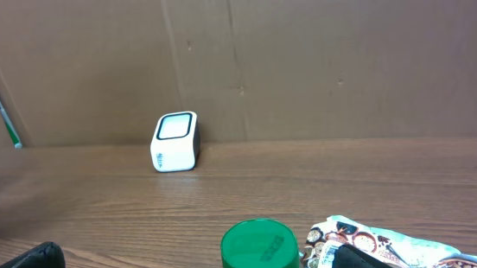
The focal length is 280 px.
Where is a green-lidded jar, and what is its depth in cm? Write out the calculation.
Position in the image: (261, 264)
Edge pixels: (222, 264), (299, 264)
Size in the image = 299 - 222 = 77 px
True size: about 6.2 cm
Depth = focal length * true size / size in the image = 280 * 6.2 / 77 = 22.5 cm
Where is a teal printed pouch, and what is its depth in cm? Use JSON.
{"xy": [393, 251], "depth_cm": 24.5}
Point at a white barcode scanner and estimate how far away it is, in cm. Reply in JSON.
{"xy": [176, 142], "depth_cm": 55.3}
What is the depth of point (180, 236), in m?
0.391
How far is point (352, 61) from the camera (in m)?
0.495
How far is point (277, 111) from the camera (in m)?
0.585
